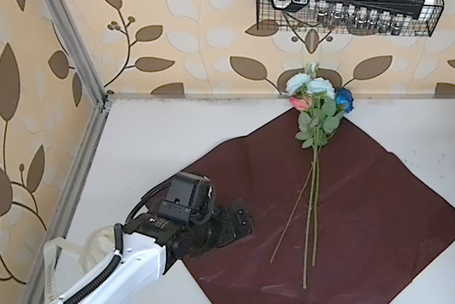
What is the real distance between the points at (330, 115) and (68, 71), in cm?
68.1
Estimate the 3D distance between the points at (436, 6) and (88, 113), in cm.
95.7
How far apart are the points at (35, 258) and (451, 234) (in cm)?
92.1
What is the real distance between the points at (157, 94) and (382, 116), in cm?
62.8
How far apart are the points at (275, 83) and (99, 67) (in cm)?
48.1
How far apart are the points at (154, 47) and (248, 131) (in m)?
0.326
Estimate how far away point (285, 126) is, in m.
1.159
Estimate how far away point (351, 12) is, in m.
0.905
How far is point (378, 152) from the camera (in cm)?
112.7
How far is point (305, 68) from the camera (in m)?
1.194
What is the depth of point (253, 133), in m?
1.157
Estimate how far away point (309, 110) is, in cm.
115.7
